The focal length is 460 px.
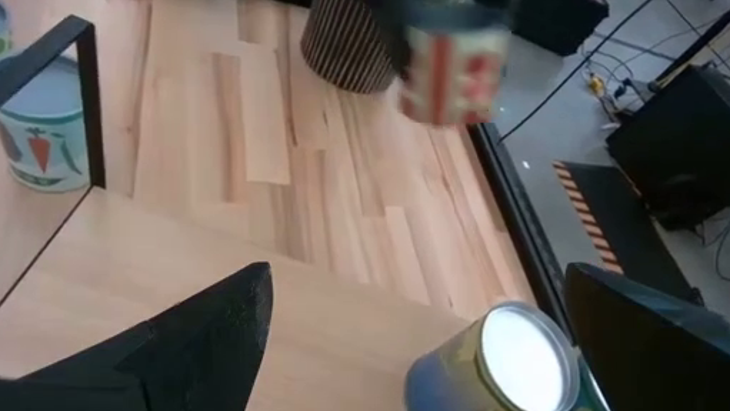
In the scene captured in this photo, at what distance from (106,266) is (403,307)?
8.39 inches

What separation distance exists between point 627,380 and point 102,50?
0.520 meters

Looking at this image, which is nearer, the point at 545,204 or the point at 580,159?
the point at 545,204

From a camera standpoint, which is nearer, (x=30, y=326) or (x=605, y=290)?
(x=605, y=290)

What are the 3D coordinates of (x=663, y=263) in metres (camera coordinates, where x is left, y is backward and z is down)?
(-1.343, -2.018, 0.260)

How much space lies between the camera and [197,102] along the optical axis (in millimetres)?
468

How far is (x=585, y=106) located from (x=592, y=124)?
6.29 inches

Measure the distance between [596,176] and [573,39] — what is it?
104.4 cm

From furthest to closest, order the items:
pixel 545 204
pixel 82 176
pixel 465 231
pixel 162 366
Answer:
pixel 545 204 > pixel 465 231 > pixel 82 176 > pixel 162 366

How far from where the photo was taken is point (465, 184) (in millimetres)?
550

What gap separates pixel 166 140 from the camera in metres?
0.428

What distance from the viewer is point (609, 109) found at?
2.694 m

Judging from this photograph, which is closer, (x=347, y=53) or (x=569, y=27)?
(x=347, y=53)

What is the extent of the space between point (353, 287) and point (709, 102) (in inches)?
89.99

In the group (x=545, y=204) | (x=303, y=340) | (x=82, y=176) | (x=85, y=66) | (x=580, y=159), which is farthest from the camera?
(x=580, y=159)

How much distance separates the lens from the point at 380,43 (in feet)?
1.677

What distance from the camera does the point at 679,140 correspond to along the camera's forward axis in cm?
208.3

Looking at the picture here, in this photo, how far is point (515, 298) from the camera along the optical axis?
47.8 cm

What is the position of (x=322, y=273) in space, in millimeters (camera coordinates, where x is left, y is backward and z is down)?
(32, -360, 52)

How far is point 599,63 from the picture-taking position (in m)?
2.981

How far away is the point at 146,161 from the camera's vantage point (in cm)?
40.8

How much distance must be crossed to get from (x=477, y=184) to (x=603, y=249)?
163.0 cm

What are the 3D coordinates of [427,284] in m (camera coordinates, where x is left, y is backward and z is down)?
(-0.061, -0.445, 0.076)
